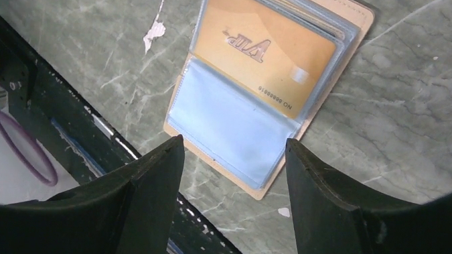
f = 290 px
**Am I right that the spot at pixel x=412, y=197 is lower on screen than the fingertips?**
yes

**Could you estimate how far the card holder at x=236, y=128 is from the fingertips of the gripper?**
6.2 cm

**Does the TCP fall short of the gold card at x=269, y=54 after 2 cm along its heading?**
yes

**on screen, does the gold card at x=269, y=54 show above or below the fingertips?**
above

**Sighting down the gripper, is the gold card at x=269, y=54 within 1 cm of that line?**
no

